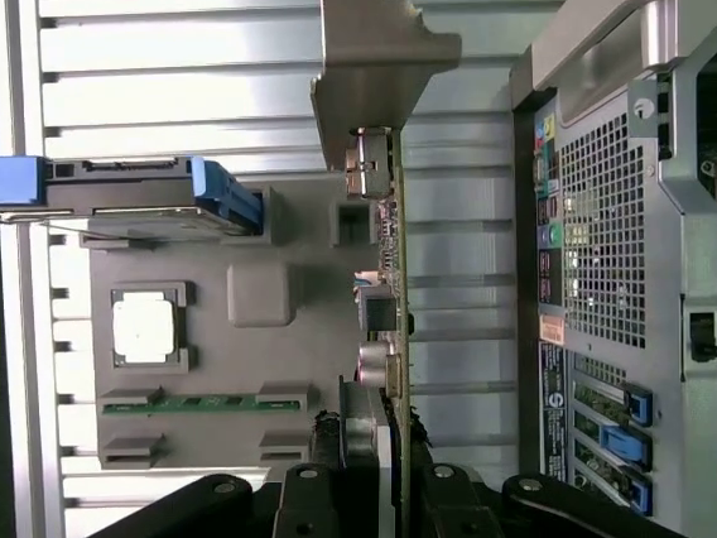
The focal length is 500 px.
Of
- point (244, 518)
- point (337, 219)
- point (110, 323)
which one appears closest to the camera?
point (244, 518)

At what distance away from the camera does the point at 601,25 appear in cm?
23.1

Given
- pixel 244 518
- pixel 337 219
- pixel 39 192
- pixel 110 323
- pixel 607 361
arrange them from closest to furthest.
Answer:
pixel 244 518, pixel 39 192, pixel 607 361, pixel 337 219, pixel 110 323

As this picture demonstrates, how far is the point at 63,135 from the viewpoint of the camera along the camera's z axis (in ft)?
1.205

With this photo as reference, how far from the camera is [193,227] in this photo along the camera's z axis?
271mm

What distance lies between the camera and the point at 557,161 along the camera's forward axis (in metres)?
0.315

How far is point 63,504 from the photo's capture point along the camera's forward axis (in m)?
0.366

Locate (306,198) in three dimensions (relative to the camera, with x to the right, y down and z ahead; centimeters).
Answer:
(-3.8, -5.1, 36.2)

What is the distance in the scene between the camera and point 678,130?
0.704 feet

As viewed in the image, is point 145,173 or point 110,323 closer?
point 145,173

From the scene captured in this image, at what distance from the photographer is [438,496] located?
9.6 cm

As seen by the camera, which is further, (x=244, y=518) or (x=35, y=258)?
(x=35, y=258)

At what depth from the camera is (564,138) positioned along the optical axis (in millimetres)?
305

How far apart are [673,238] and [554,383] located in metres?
0.174

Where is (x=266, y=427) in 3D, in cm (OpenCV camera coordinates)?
(-6.7, 11.6, 35.8)

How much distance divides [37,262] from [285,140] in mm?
207

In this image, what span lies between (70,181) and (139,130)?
17.4 cm

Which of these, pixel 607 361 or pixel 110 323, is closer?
pixel 607 361

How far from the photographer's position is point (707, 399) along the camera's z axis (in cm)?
20.0

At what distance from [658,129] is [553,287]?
0.131 metres

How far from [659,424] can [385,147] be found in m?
0.184

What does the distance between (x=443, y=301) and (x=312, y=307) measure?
97 millimetres

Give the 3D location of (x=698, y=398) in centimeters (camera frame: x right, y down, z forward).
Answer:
(13.7, 5.2, 20.0)
